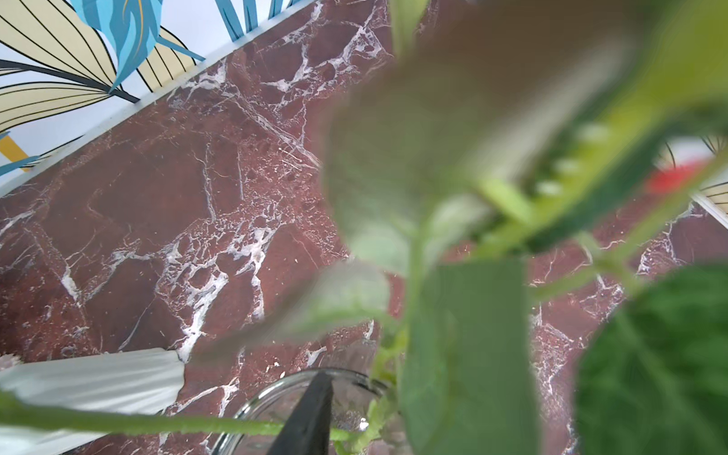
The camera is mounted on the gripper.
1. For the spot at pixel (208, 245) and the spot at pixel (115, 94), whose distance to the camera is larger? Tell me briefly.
I think the spot at pixel (115, 94).
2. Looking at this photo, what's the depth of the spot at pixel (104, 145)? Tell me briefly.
Roughly 0.435 metres from the viewpoint.
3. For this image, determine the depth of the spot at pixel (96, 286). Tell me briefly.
It's about 0.382 metres away.
